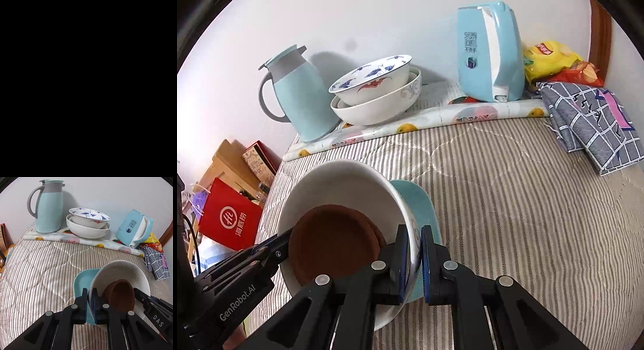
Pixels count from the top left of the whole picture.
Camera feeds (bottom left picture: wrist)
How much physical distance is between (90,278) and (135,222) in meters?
0.335

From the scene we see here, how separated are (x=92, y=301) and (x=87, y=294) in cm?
1.5

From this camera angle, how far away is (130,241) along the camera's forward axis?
35.7cm

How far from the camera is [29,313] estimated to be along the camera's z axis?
14.1 cm

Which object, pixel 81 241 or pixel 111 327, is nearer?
pixel 111 327

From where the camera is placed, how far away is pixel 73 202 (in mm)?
329

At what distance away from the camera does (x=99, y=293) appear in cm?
12.9

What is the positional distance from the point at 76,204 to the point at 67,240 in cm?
22.4

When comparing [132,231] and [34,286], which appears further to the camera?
[132,231]

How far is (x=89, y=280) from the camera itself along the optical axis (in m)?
0.216

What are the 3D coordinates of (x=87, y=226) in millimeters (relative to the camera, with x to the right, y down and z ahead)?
(4, -134, 279)

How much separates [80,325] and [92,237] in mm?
294

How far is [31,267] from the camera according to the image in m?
0.214

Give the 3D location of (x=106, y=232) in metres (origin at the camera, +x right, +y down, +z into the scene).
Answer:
(0.080, -0.125, 0.309)

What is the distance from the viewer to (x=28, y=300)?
158 millimetres

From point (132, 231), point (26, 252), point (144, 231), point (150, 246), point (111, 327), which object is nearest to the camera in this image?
point (111, 327)

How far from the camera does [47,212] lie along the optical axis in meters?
0.240
